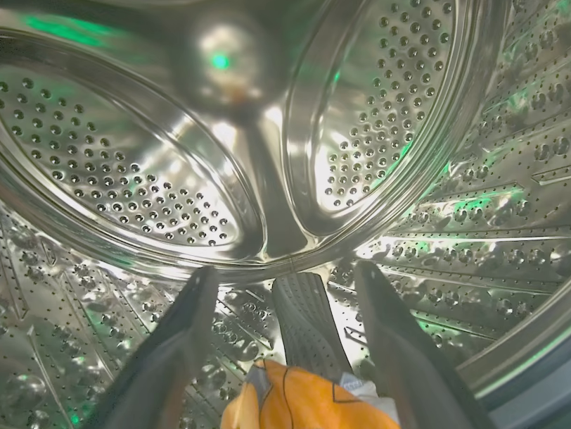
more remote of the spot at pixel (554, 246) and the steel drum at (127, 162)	The steel drum at (127, 162)
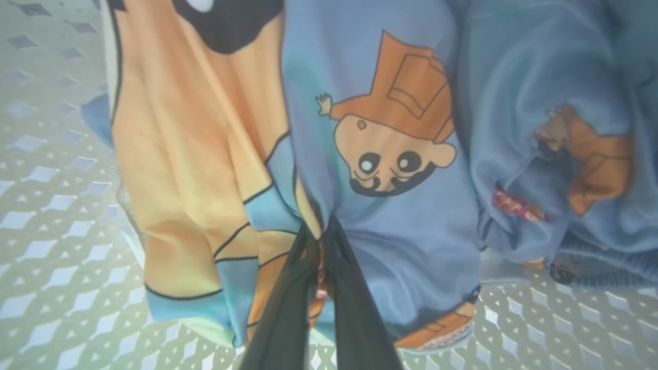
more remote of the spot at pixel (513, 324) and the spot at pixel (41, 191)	The spot at pixel (513, 324)
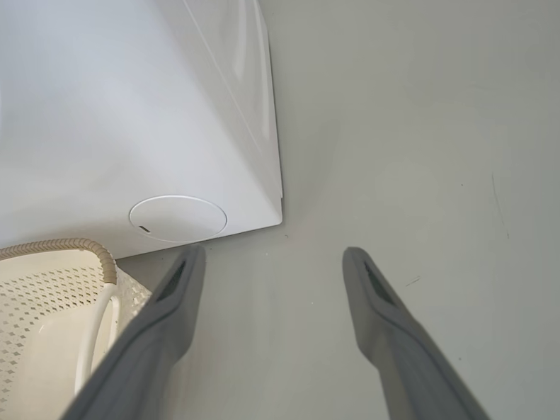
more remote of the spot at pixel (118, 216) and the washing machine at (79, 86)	The spot at pixel (118, 216)
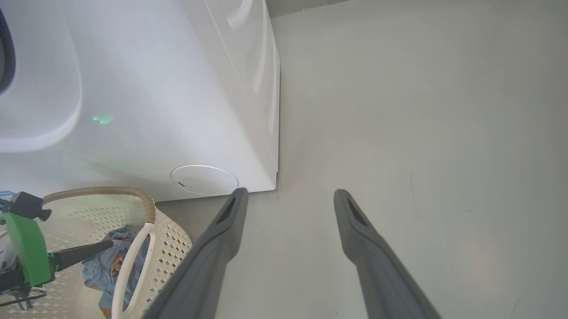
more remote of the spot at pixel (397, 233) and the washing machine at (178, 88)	The spot at pixel (397, 233)
